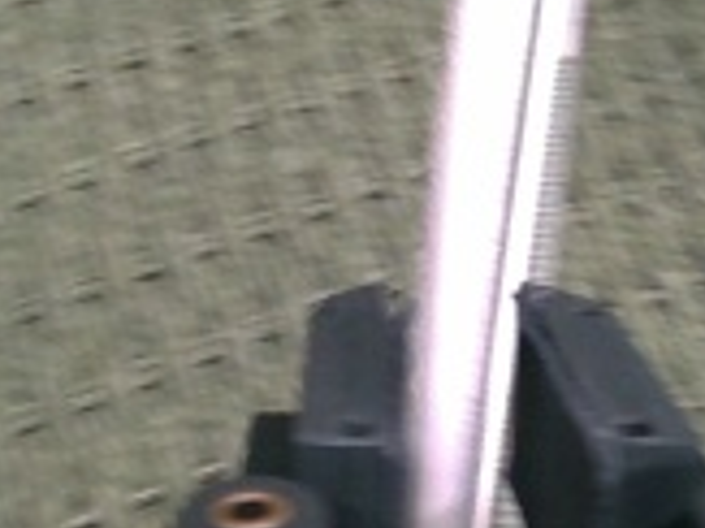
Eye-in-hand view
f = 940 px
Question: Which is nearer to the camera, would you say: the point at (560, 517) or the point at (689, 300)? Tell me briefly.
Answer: The point at (560, 517), it seems.

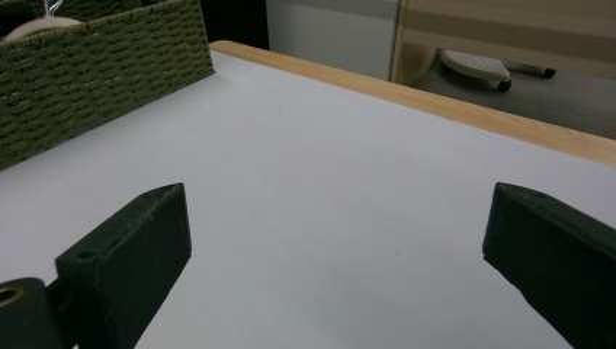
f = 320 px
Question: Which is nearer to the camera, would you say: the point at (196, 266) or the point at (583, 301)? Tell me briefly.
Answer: The point at (583, 301), it seems.

